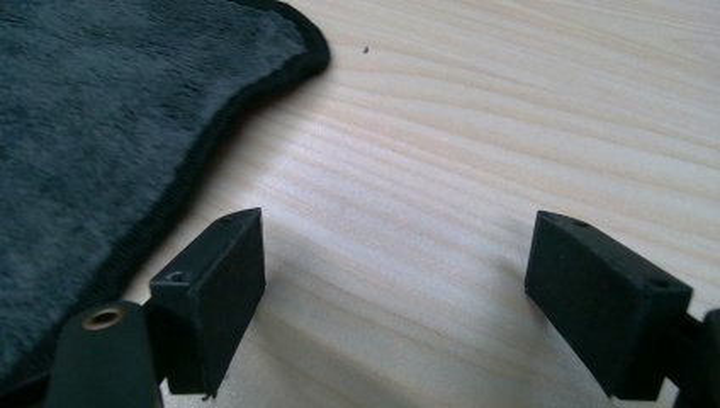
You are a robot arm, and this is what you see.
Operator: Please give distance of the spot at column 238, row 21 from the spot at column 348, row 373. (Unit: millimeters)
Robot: It's about 142mm.
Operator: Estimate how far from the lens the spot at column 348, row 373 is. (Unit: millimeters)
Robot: 92mm from the camera.
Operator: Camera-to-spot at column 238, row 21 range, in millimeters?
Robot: I'd say 153mm.
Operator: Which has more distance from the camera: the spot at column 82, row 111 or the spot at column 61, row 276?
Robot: The spot at column 82, row 111 is farther.
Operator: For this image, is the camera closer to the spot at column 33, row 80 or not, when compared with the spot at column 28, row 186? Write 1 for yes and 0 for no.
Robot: 0
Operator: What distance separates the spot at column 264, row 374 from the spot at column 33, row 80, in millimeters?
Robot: approx 139mm
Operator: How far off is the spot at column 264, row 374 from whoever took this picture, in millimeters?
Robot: Looks like 92mm.
